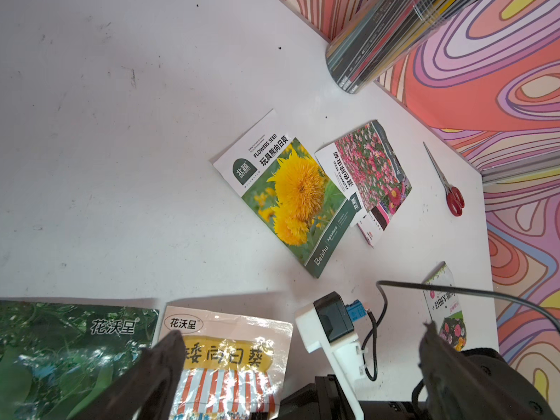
whats the distance gripper tips -> the sunflower packet near (289, 198)
(in cm) Reply in plain English.

From the end effector fingertips to the sunflower packet near (289, 198) it is 20.3cm.

